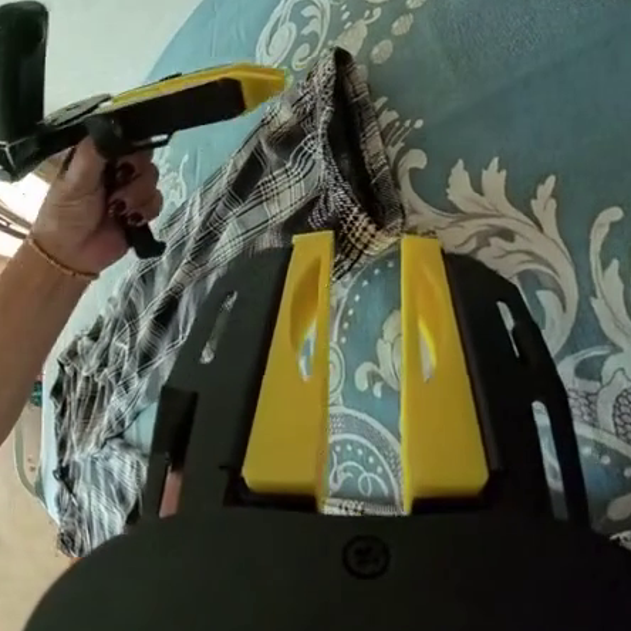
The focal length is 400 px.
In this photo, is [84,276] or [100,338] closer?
[84,276]

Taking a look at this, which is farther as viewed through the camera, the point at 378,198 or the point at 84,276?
the point at 84,276

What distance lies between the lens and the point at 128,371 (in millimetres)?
512

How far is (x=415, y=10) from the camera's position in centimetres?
21.5

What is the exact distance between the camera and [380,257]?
215mm

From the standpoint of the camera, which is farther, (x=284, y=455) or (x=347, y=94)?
(x=347, y=94)

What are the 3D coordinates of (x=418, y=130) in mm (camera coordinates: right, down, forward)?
(57, -104, 204)

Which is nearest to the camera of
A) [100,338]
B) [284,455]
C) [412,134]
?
[284,455]

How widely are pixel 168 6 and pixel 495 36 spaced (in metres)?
0.723

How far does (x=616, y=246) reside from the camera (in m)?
0.125

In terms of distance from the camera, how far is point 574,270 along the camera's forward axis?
0.137 metres

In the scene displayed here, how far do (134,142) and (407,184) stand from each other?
16.6 cm

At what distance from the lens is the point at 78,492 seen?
0.710m

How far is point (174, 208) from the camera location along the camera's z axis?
472mm

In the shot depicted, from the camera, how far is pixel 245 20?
420mm

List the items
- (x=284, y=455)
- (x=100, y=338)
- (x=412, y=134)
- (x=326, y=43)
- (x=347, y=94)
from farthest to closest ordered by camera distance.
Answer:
1. (x=100, y=338)
2. (x=326, y=43)
3. (x=347, y=94)
4. (x=412, y=134)
5. (x=284, y=455)

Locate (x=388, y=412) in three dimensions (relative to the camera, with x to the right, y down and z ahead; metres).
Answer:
(0.036, 0.050, 0.202)

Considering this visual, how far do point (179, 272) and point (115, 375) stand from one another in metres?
0.268

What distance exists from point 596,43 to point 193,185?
0.410 metres

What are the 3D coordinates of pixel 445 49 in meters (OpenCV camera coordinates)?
(0.075, -0.157, 0.194)

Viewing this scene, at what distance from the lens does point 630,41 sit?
0.375 feet

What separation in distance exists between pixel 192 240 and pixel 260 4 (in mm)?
306

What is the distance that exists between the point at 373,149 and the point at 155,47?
2.475 ft
